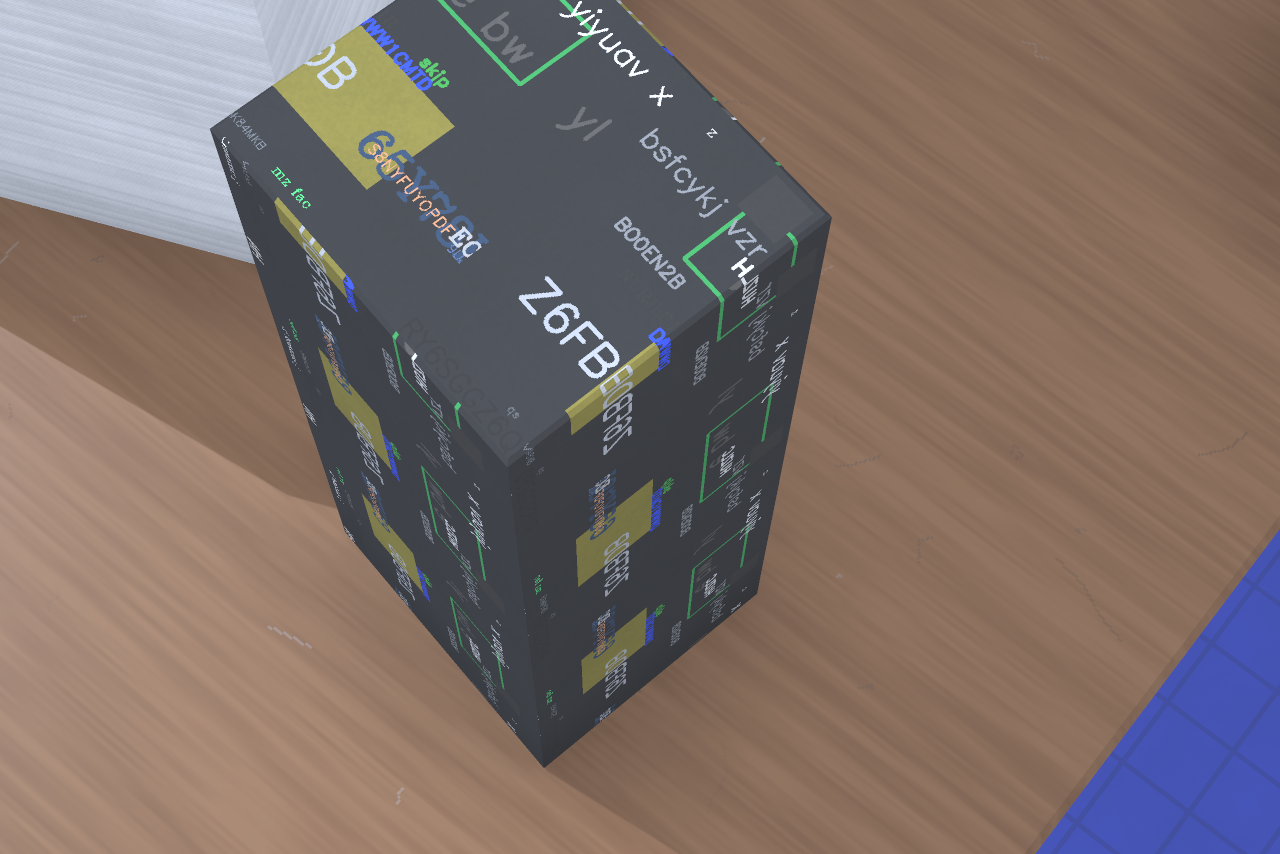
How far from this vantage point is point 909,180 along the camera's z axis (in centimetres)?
57.0

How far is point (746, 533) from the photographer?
18.60 inches

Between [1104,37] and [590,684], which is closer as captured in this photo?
[590,684]

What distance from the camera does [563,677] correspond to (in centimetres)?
45.7

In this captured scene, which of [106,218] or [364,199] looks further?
[106,218]

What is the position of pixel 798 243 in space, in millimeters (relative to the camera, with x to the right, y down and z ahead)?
(25, -29, 347)

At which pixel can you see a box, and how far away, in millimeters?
(534, 333), 339 millimeters

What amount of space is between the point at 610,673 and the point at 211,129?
17.7 cm

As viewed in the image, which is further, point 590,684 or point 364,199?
point 590,684

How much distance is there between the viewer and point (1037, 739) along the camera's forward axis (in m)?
0.516

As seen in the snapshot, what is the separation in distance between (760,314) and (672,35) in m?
0.240

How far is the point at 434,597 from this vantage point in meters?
0.480

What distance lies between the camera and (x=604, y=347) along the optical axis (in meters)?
0.338

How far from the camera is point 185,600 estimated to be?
0.526 metres

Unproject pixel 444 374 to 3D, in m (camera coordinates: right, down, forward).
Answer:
(-0.030, -0.008, 0.336)

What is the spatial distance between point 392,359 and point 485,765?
0.603 feet

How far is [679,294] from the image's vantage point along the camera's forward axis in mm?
342

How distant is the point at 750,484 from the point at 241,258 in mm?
177
